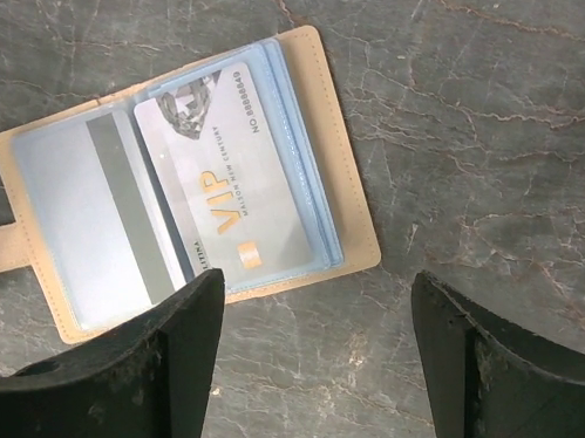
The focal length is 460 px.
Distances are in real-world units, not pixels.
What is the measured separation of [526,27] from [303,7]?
9.0cm

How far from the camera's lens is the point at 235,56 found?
0.19 m

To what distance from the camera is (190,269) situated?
8.26 inches

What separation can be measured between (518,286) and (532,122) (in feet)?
0.23

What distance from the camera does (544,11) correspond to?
17.3cm

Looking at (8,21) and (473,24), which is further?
(8,21)

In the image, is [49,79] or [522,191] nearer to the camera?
[522,191]

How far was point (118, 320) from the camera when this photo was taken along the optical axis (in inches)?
8.69

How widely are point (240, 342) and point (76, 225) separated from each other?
94mm

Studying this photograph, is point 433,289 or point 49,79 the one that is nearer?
point 433,289

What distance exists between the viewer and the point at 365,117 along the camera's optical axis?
192mm

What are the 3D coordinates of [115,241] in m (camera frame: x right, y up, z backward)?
(-0.081, -0.011, -0.217)

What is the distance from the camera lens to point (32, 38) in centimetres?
21.3

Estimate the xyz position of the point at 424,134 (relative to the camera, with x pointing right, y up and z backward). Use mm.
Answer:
(55, 35, -188)

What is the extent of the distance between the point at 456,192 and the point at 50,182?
0.604 feet

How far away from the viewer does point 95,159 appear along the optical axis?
0.21 meters

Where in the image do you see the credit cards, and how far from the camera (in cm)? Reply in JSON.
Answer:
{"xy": [231, 190], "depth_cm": 20.4}

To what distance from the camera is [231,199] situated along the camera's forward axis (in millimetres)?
205
